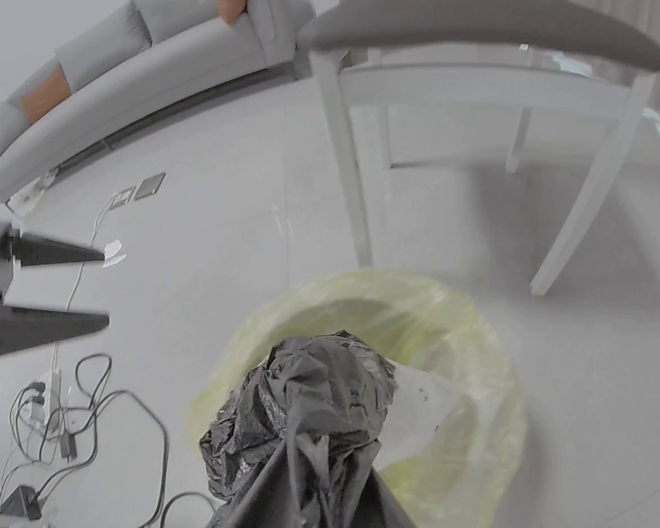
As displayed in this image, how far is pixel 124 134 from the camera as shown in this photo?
5.109 ft

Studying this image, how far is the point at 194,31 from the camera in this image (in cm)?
116.2

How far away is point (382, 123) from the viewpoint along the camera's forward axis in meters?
0.685

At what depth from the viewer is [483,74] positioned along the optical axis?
0.242 m

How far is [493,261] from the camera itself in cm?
54.7

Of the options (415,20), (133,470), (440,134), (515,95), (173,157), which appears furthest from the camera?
(173,157)

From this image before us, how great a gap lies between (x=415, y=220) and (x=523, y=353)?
35.5 cm

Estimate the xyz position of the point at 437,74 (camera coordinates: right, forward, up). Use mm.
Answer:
(108, 256, 189)

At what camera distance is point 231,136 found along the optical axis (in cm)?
113.6

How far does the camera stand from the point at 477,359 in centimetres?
21.2

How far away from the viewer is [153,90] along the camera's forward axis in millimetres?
1257

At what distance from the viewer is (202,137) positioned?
1210 mm

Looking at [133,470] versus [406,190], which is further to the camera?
[406,190]

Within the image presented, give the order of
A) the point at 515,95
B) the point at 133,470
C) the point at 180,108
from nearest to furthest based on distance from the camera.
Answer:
the point at 515,95 → the point at 133,470 → the point at 180,108

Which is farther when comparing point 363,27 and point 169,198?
point 169,198

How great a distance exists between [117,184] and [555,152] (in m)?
1.732

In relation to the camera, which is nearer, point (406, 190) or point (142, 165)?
point (406, 190)

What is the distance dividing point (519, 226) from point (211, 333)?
706 mm

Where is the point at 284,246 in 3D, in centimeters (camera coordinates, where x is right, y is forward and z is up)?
(-10.6, 68.2, 4.2)

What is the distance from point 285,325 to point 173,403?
40.3cm

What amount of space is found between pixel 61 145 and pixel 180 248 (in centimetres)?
155.8

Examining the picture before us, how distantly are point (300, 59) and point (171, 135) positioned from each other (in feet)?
3.136

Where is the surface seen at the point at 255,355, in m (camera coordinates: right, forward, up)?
(-0.071, 0.264, -0.087)
